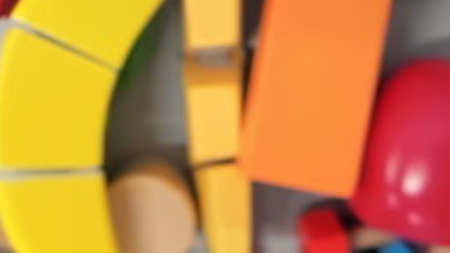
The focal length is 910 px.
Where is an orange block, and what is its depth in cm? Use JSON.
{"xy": [329, 2], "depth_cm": 34.3}
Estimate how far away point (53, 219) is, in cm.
34.3
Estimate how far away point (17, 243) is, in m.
0.340
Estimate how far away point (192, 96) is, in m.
0.358
